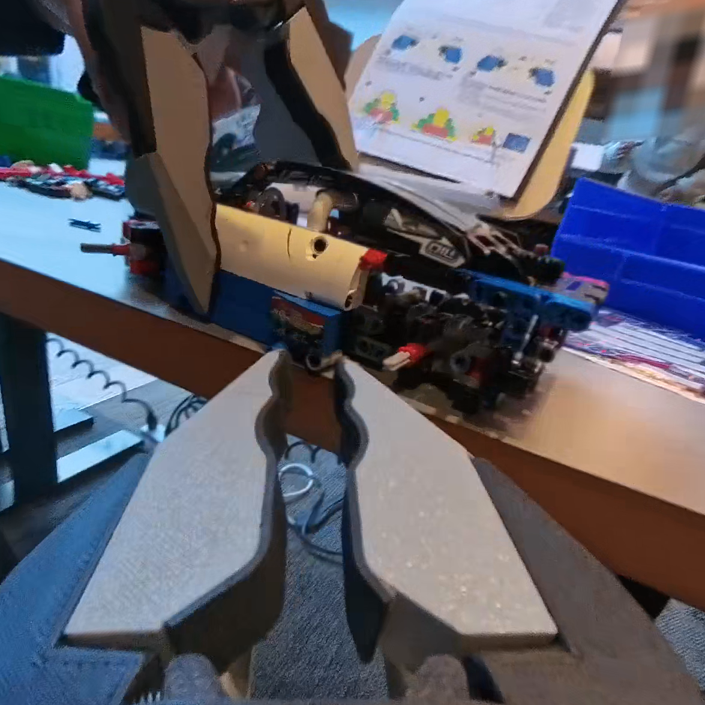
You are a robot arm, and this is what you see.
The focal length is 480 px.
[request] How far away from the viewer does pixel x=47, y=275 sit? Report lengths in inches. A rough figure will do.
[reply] 9
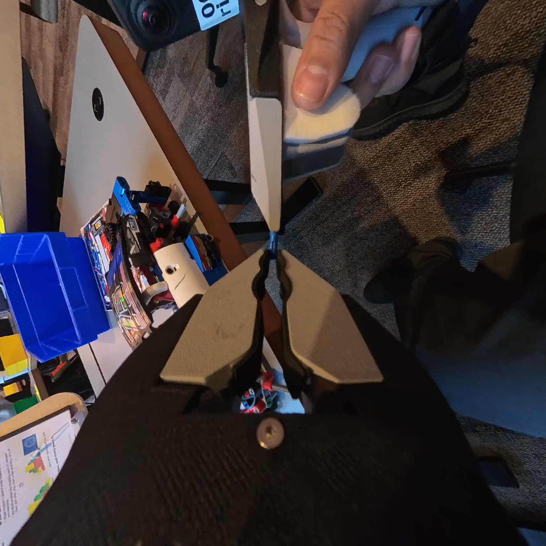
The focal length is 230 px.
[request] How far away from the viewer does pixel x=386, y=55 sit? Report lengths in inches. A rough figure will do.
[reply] 5
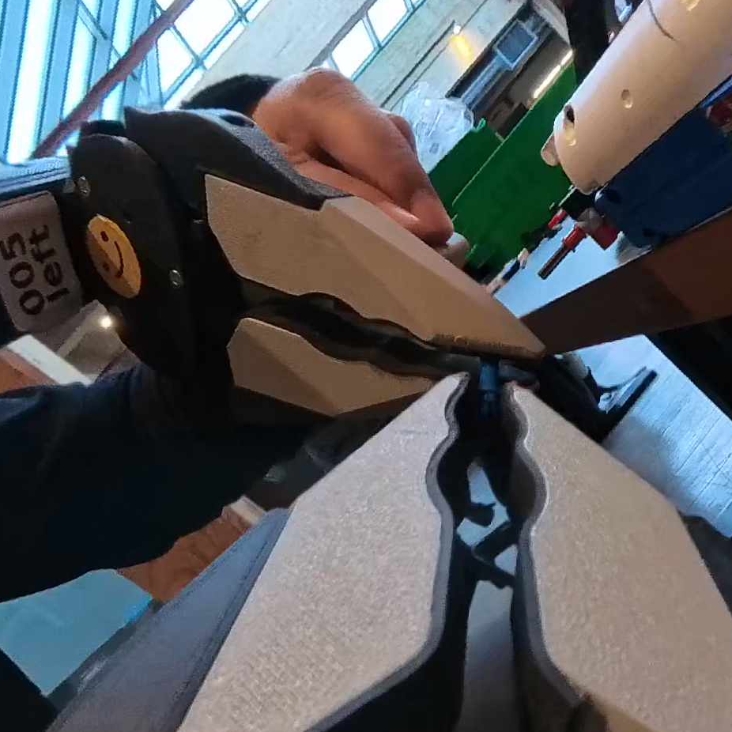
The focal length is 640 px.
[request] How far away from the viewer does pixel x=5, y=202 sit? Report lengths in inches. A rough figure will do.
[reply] 8
